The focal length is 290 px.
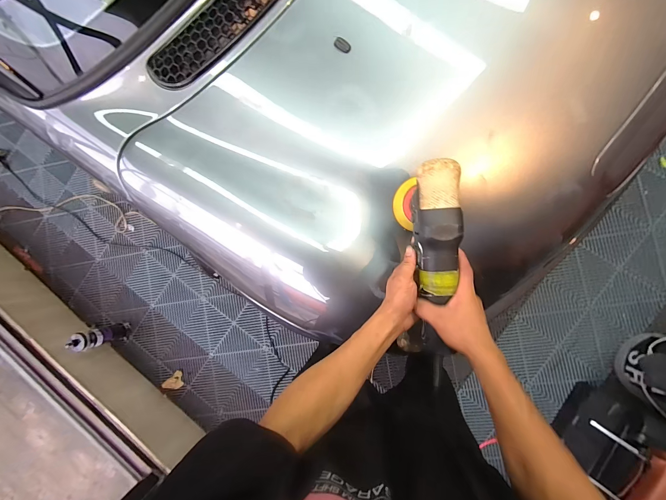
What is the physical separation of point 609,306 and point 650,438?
46.1cm

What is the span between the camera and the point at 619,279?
44.05 inches

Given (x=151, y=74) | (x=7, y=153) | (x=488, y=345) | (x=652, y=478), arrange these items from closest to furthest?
1. (x=488, y=345)
2. (x=151, y=74)
3. (x=652, y=478)
4. (x=7, y=153)

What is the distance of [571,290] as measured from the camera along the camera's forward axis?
1.150 metres

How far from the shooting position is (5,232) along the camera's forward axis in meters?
1.575

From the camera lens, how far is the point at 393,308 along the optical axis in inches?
17.08

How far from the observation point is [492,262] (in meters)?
0.757

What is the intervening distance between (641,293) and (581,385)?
41.6 cm

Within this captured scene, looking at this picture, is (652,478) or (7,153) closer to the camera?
(652,478)

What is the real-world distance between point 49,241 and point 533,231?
212.0 cm

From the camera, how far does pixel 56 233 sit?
151.0 centimetres

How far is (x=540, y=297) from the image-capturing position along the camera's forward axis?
117.9 cm

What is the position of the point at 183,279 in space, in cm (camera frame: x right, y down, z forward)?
(-72.2, 14.1, 140.3)

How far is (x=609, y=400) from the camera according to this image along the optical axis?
0.957 m

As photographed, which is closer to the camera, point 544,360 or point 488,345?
point 488,345

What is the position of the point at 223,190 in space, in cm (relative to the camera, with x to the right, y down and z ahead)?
(-24.7, -13.3, 65.4)

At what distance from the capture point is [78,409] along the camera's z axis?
1.216m

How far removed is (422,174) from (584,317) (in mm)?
1175

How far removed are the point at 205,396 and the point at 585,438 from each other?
1497mm

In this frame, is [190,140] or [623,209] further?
[623,209]

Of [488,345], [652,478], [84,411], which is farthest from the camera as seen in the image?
[84,411]

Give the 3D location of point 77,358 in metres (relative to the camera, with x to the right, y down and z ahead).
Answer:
(-1.108, 0.467, 1.256)

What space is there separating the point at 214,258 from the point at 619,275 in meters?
1.450
